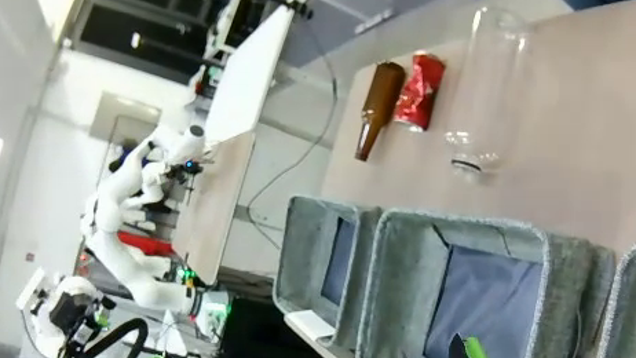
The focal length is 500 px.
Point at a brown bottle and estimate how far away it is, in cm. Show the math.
Pixel: (387, 81)
Opposite edges: (360, 160), (393, 64)
Apparent span = sqrt((393 - 360)^2 + (160 - 64)^2) = 102 px
Real span ≈ 19.6 cm
Depth = focal length * real span / apparent span = 500 * 19.6 / 102 = 96.1 cm
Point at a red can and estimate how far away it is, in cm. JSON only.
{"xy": [415, 102], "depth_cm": 78.1}
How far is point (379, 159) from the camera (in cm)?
92.0
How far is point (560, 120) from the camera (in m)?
0.527
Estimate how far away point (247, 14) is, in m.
4.795
